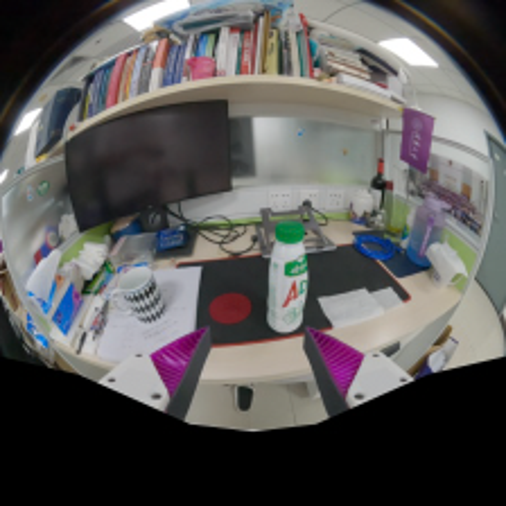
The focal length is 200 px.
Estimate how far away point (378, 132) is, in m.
0.614
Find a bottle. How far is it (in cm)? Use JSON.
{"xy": [288, 297], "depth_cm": 29.6}
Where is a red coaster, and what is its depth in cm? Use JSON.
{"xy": [229, 308], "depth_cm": 40.0}
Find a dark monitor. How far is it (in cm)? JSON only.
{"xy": [136, 161], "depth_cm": 46.5}
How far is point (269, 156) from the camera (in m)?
0.673
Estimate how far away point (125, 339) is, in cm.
30.3
